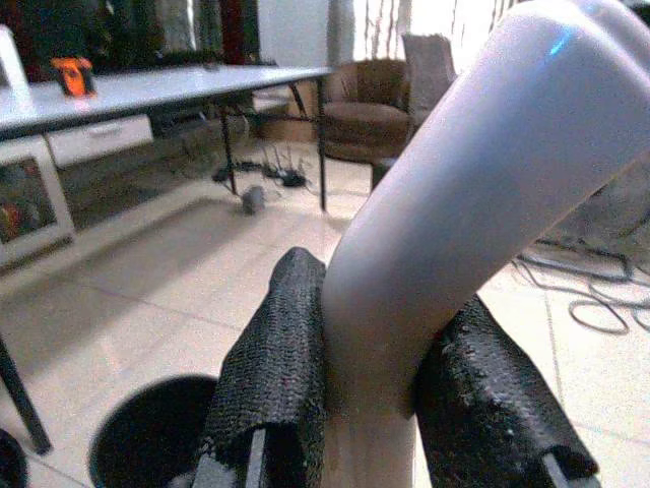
Query: Depth of the spot at column 490, row 239 from the viewer?
1: 2.3 inches
2: 4.8 inches
Result: 1: 2.3 inches
Query: So how far away from us is the spot at column 622, row 162 in this picture?
1: 4.6 inches
2: 2.4 inches
3: 9.2 inches
4: 1.2 inches
Result: 2: 2.4 inches
Query: Does the spot at column 328, row 278 or the spot at column 81, row 70 sit farther from the camera?
1: the spot at column 81, row 70
2: the spot at column 328, row 278
Result: 1: the spot at column 81, row 70
Query: Could you estimate how far the spot at column 397, row 352 is from the camera?
1: 3.9 inches
2: 2.7 inches
Result: 2: 2.7 inches
